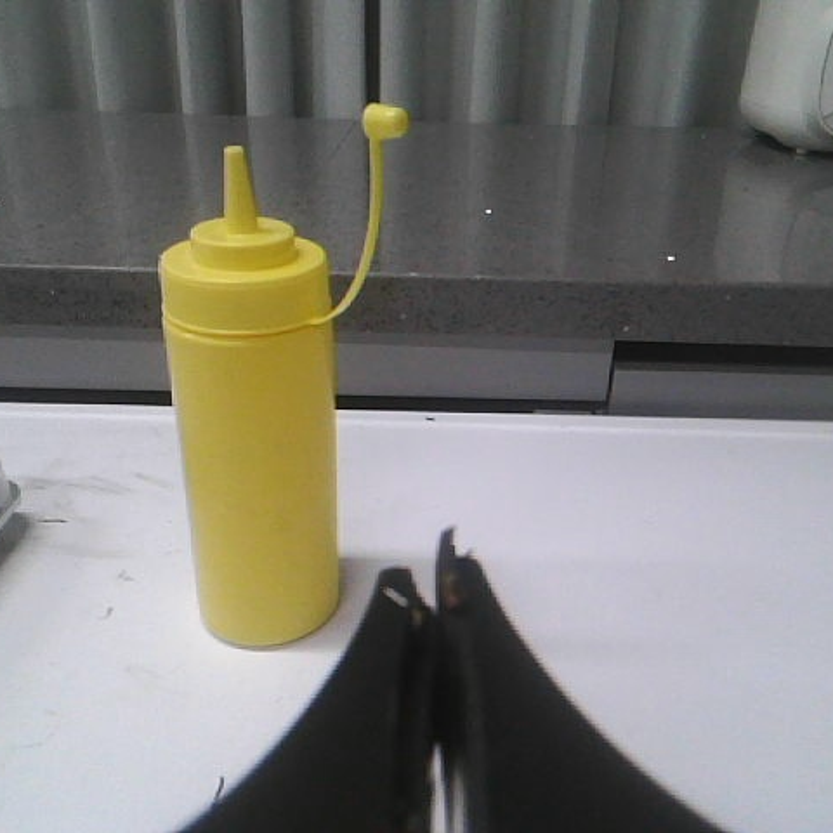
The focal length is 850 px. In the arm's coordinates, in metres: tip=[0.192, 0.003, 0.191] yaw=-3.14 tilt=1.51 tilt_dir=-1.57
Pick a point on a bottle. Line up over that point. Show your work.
Bottle: pixel (250, 459)
Spot straight below the gripper: below the picture
Error right in the picture ≈ -0.069 m
Error up in the picture ≈ 0.189 m
Picture right, in the arm's axes = (cos(yaw), sin(yaw)) = (cos(-3.14), sin(-3.14)) = (-1.000, -0.002)
Picture up, in the arm's axes = (-sin(yaw), cos(yaw)) = (0.002, -1.000)
Move = error right × picture right + error up × picture up = -0.069 × (-1.000, -0.002) + 0.189 × (0.002, -1.000) = (0.069, -0.189) m
New position = tip + move = (0.192, 0.003) + (0.069, -0.189) = (0.261, -0.186) m
Length of the move = √(0.069² + (-0.189)²) = 0.201 m
Already lined up (within 0.02 m)? 0.201 ≥ 0.02, so no
